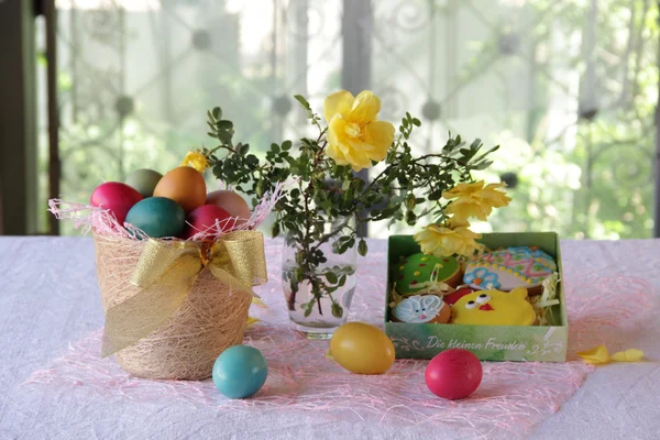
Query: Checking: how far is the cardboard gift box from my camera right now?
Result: Roughly 110.0 centimeters.
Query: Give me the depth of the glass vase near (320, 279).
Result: I'd estimate 115.6 centimeters.
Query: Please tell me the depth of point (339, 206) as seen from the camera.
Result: Approximately 111.9 centimeters.
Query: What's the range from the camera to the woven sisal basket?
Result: Its depth is about 106.0 centimeters.
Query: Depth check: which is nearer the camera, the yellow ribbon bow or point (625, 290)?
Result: Going with the yellow ribbon bow.
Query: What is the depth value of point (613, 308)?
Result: Approximately 125.2 centimeters.
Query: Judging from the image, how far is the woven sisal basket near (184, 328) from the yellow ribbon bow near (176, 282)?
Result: About 4.8 centimeters, straight-line.
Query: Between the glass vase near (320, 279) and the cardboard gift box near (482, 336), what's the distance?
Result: The distance is about 16.0 centimeters.
